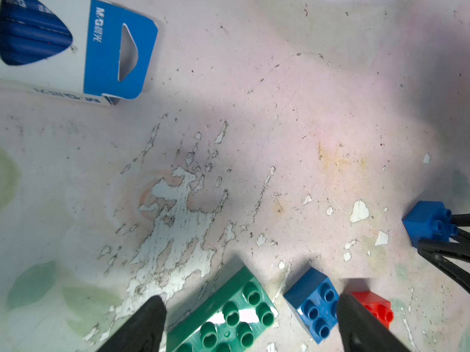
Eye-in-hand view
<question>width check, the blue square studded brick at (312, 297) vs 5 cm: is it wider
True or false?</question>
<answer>False</answer>
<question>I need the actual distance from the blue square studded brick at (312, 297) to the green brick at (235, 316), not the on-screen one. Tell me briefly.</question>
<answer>About 5.4 cm apart.</answer>
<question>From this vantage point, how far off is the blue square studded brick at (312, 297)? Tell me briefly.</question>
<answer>It's 14.4 cm away.</answer>
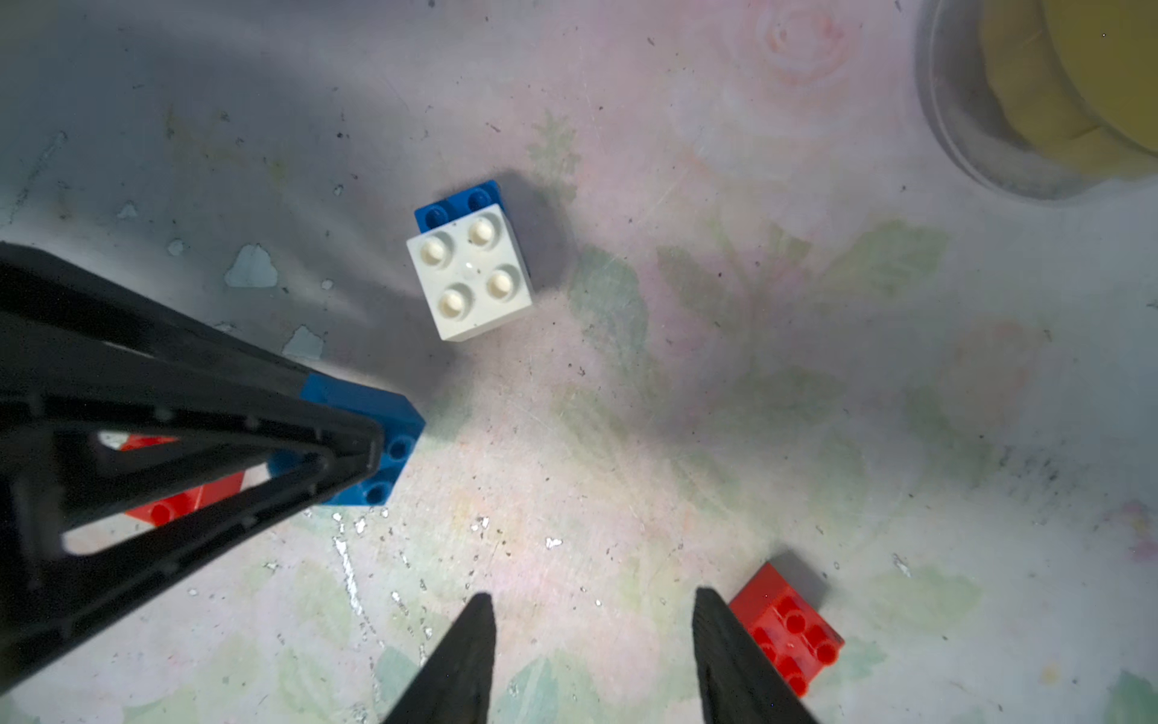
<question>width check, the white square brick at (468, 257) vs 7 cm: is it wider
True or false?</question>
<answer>False</answer>
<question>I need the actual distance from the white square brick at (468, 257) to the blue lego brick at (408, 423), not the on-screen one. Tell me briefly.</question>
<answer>About 5.4 cm apart.</answer>
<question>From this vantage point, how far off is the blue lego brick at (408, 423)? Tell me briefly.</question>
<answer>It's 13.2 cm away.</answer>
